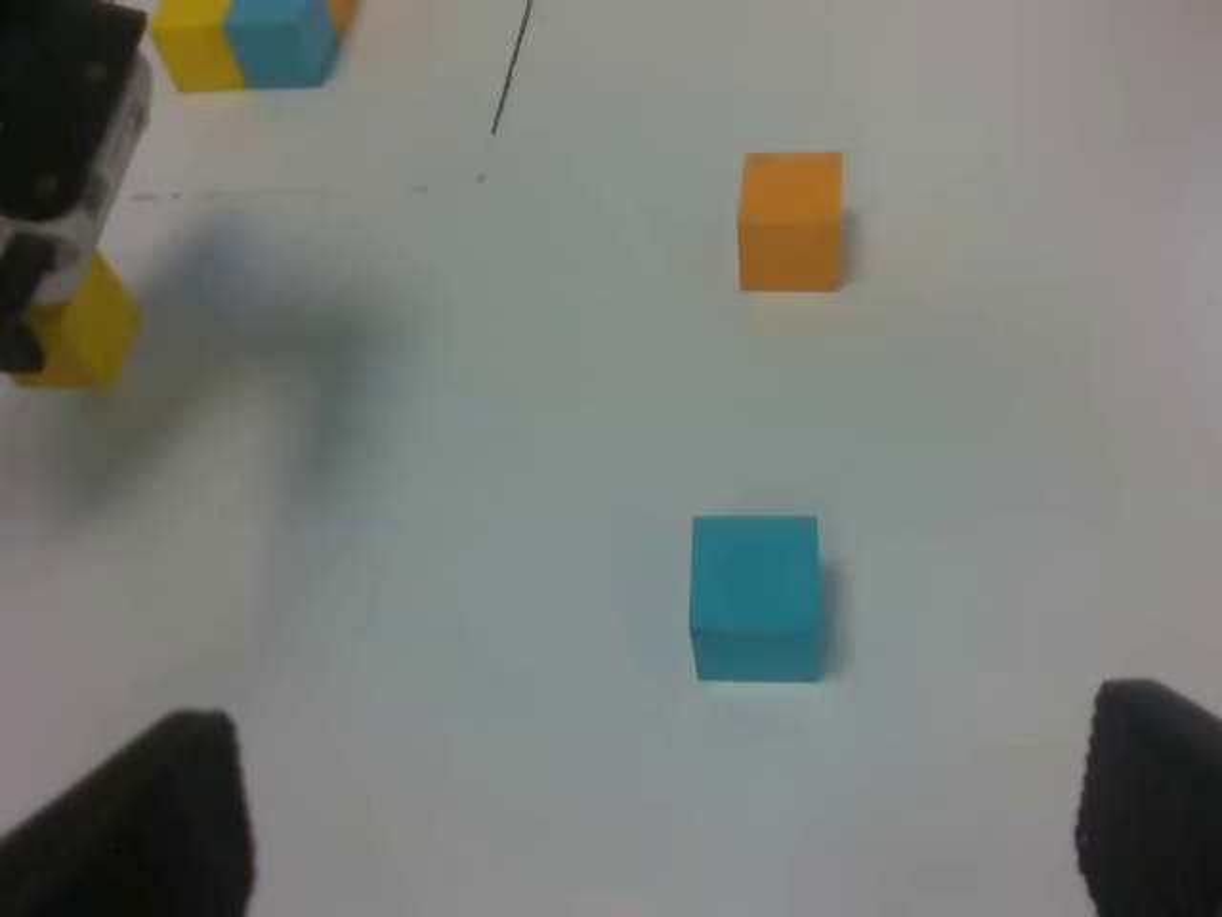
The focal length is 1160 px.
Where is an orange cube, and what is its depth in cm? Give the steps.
Pixel: (793, 224)
Edges: (790, 153), (790, 291)
Span in the image = 291 - 153 = 138 px
Physical span ≈ 5.5 cm
Depth = focal length · physical span / span in the image = 1160 · 5.5 / 138 = 46.2 cm
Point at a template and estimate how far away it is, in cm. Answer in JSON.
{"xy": [251, 39], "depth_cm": 58.0}
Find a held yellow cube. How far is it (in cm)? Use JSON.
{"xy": [77, 331], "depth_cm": 40.1}
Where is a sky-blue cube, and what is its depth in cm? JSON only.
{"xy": [758, 598], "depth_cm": 35.7}
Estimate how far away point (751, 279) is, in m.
0.485
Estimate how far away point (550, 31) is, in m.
0.622
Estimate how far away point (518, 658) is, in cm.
39.3
